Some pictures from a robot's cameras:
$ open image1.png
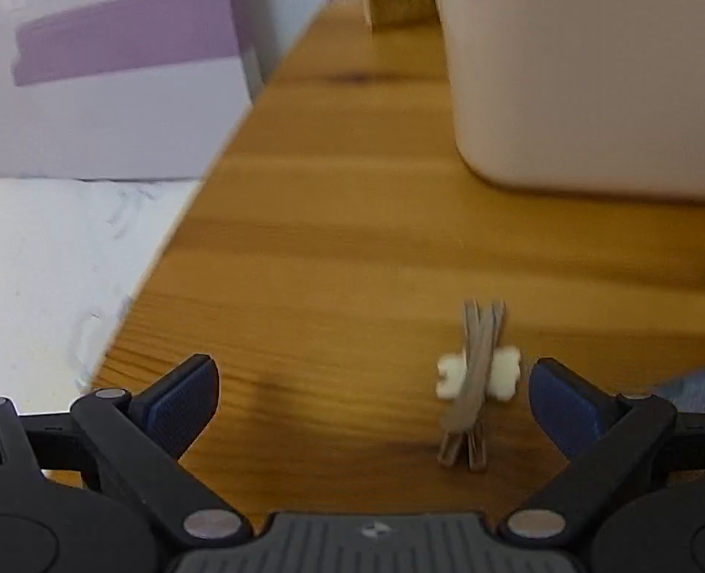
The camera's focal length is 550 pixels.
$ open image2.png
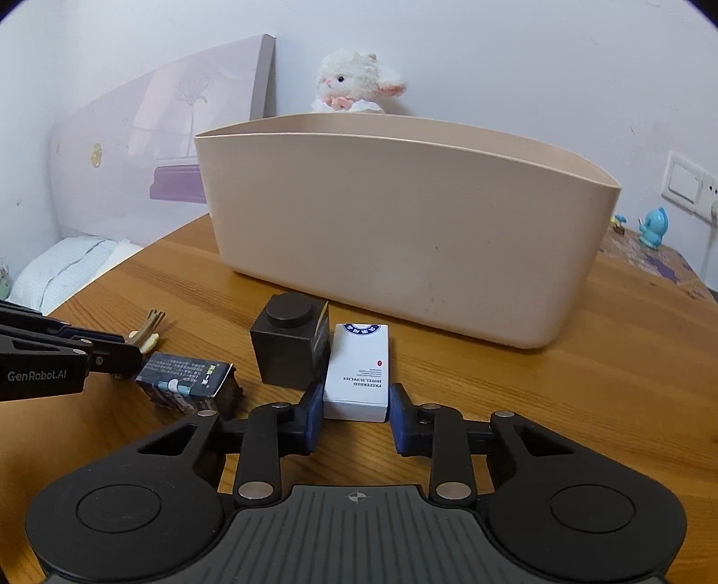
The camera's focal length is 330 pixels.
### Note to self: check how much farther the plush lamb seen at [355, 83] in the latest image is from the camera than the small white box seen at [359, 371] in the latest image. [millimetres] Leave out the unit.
289

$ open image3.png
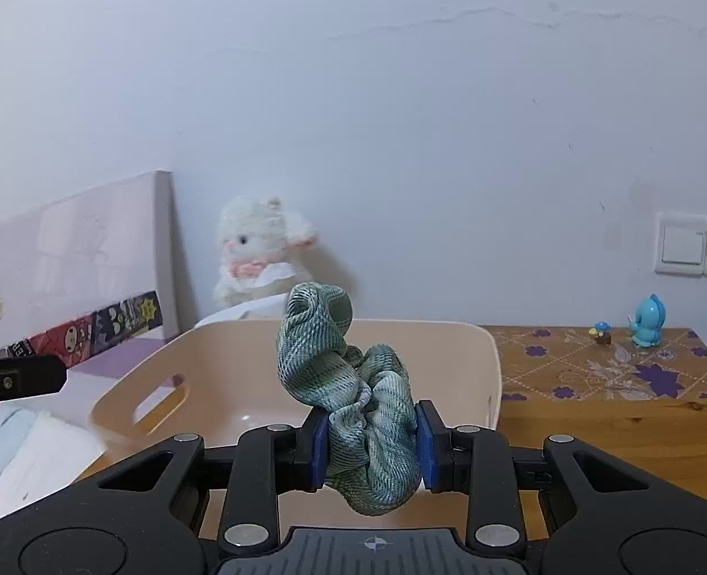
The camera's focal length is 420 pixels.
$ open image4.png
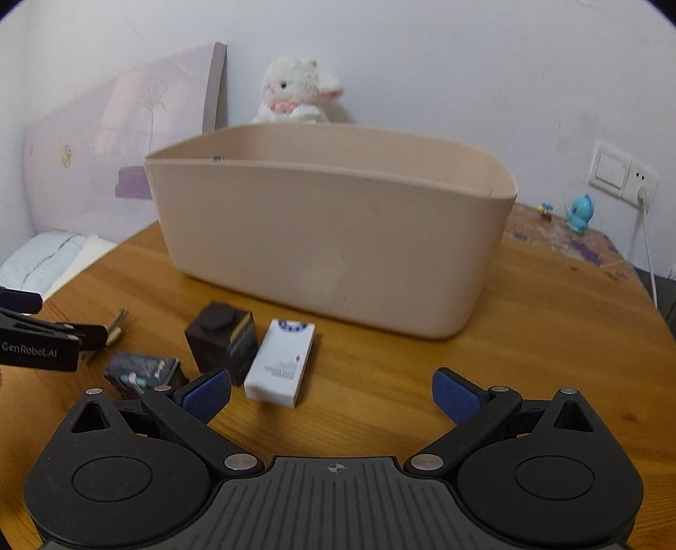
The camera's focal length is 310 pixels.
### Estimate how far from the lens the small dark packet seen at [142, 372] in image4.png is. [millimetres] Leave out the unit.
165

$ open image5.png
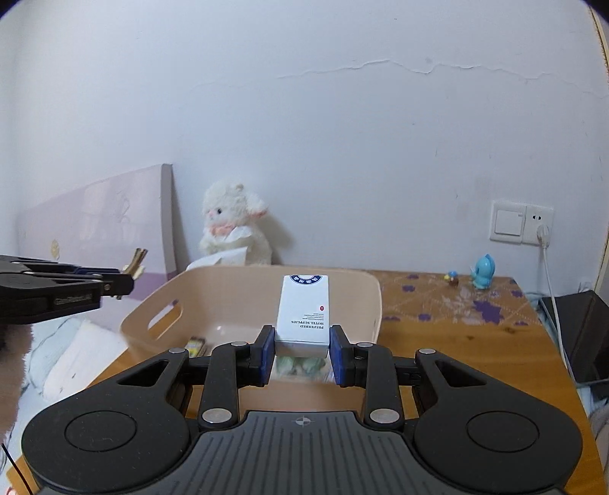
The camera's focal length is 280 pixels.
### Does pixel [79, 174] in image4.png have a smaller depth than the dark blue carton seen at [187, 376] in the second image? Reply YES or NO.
NO

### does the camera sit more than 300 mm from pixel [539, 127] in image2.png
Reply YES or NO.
YES

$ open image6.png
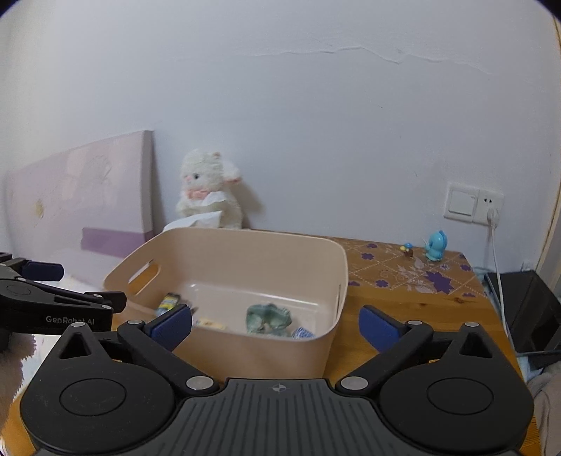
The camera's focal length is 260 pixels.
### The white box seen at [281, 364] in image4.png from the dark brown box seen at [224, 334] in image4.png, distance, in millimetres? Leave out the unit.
40

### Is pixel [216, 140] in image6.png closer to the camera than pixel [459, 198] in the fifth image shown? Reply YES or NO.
NO

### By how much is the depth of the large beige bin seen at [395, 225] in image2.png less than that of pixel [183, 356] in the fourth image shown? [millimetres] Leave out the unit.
37

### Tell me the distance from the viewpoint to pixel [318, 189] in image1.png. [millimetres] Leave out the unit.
270

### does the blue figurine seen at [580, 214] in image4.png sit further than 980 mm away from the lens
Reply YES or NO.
NO

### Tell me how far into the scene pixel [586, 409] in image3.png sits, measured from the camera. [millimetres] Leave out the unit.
395

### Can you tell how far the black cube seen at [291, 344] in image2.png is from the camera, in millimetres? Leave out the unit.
157

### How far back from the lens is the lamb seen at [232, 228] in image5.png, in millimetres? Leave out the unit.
592

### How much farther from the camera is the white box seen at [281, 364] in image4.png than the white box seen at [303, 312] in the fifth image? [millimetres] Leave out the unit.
42

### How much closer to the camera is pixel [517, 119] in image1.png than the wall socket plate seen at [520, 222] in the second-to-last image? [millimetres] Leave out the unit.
292

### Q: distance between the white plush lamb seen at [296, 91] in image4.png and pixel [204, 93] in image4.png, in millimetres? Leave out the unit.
254

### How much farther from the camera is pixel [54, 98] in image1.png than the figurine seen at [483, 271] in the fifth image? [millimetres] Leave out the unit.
163

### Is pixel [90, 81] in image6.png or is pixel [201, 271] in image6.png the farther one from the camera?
pixel [90, 81] in image6.png

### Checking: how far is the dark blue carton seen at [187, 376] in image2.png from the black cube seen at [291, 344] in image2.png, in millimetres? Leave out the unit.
58

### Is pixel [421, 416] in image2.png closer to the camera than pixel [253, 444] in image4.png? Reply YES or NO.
YES

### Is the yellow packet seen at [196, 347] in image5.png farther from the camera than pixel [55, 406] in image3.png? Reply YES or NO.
NO

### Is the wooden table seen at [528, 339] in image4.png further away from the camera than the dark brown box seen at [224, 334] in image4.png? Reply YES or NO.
YES

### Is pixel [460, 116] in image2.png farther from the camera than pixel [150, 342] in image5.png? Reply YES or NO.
YES

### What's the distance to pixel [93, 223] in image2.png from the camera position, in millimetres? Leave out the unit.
995

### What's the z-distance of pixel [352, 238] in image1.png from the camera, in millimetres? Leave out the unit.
243

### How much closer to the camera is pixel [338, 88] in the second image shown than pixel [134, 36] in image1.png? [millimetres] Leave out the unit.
138

